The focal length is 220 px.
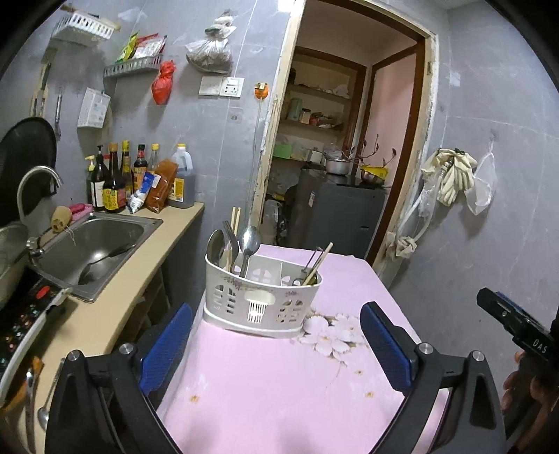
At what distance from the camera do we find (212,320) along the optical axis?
0.354 meters

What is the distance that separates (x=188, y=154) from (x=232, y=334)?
67.5cm

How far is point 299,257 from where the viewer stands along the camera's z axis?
0.617 m

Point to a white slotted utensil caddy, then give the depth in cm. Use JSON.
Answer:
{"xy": [262, 297], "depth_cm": 31.3}

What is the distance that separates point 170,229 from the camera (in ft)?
2.051

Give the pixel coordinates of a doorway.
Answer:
(342,157)

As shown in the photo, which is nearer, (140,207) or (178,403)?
(178,403)

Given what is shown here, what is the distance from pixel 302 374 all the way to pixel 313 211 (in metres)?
1.114

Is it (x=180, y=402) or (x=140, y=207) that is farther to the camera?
(x=140, y=207)

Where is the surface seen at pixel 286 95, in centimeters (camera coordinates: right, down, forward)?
(9.6, -145.3, 175.7)

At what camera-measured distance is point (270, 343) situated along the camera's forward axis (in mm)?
349

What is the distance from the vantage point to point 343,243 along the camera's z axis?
1.434 m

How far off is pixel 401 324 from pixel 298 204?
1.311m

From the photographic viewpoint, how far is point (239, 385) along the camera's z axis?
0.868 feet

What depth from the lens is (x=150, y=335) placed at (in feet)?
0.246

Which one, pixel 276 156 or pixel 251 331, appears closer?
pixel 251 331

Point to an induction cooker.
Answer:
[24, 314]

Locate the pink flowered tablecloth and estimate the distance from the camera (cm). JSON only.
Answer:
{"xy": [280, 384], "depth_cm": 27.8}

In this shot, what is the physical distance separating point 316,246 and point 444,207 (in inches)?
33.72

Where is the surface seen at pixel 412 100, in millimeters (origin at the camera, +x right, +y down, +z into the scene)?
(718, -754, 777)

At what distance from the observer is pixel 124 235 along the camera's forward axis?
0.621 metres

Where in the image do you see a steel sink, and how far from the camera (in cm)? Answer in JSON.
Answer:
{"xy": [94, 244], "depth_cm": 59.1}
